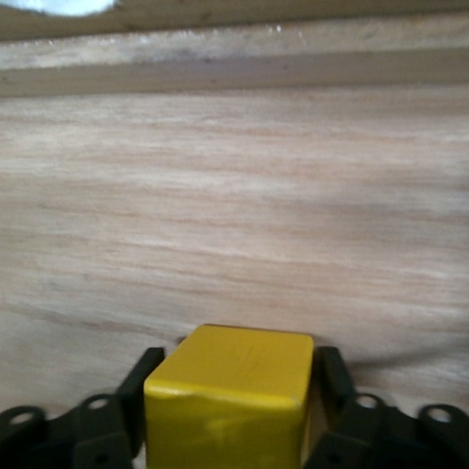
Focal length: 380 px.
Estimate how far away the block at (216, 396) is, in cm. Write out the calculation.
True size ≈ 5.0 cm
Endpoints: (144, 396), (309, 396)
Size in the image = 309 - 144 = 165 px
Distance = focal length × true size / size in the image = 380 × 5.0 / 165 = 11.5 cm
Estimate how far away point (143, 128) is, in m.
0.154
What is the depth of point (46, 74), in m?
0.138
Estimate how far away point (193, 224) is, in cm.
15.8
